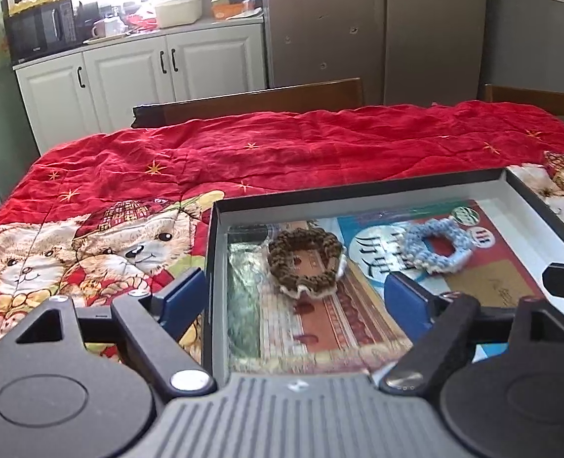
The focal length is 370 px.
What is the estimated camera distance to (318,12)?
115.7cm

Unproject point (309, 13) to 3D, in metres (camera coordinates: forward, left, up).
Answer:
(1.159, -0.095, 0.775)

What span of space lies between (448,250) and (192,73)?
159.4 cm

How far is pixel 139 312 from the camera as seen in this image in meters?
0.092

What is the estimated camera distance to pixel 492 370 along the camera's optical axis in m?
0.060

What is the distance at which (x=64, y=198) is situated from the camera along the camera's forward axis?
1.396 feet

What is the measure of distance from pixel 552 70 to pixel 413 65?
57.1 centimetres

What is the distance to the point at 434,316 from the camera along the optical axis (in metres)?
0.103

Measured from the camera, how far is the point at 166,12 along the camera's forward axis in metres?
1.475

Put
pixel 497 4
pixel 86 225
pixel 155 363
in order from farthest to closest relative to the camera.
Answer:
pixel 497 4
pixel 86 225
pixel 155 363

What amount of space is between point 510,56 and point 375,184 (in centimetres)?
133.8

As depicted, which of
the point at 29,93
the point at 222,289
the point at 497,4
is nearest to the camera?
the point at 222,289

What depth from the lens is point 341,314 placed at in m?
0.272

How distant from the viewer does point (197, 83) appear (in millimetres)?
1622

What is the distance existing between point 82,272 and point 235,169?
0.225m

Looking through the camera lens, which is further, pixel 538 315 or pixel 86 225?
pixel 86 225

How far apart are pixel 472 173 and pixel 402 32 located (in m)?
1.132

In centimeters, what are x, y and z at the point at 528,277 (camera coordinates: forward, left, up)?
(27.3, -21.8, -4.9)

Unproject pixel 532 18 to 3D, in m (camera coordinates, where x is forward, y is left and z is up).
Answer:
(0.972, -0.943, 0.765)

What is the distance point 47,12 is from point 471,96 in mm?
2069

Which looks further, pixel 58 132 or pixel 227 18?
pixel 58 132

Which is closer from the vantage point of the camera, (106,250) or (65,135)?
(106,250)

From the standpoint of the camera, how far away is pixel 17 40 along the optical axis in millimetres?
1372
